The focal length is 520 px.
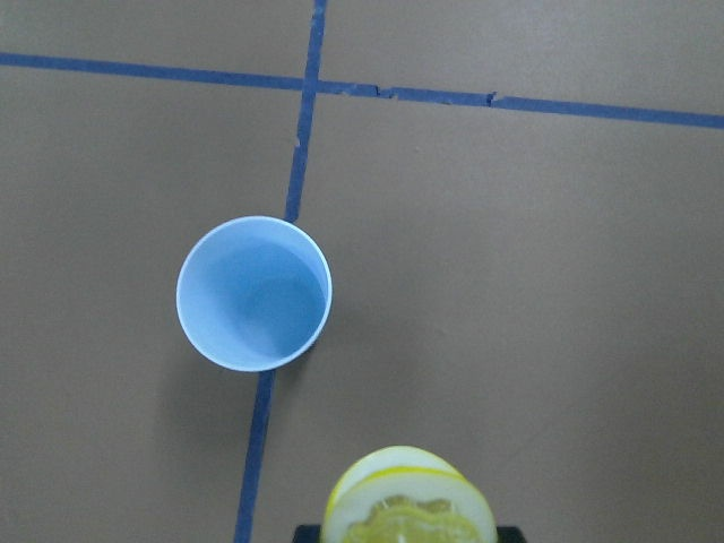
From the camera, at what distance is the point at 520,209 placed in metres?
0.351

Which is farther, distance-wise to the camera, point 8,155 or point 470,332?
point 8,155

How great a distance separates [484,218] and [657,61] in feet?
0.570

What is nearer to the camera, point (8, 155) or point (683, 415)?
point (683, 415)

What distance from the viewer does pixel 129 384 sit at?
1.085 ft

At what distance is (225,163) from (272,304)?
0.348ft

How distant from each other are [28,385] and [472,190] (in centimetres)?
31.4

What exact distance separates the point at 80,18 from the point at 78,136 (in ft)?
0.315

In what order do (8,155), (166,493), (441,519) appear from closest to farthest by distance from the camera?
(441,519)
(166,493)
(8,155)

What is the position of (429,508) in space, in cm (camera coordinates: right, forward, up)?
(1.6, 13.1, -6.0)

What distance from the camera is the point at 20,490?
318 mm

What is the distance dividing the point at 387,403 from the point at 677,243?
0.217 meters

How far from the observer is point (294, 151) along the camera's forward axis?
363mm

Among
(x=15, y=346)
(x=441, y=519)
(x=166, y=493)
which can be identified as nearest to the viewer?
(x=441, y=519)

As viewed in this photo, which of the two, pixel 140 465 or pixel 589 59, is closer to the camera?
pixel 140 465

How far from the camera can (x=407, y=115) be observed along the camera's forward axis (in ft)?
1.204

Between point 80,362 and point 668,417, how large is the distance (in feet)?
1.214

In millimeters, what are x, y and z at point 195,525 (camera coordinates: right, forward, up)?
(-101, 312, -153)

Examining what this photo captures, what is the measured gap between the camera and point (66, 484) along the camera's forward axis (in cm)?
31.8

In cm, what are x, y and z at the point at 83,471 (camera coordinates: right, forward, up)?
(-17.2, 32.0, -12.4)

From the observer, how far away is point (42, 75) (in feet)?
1.243

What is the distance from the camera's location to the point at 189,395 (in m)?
0.329

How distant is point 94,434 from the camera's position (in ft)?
1.064
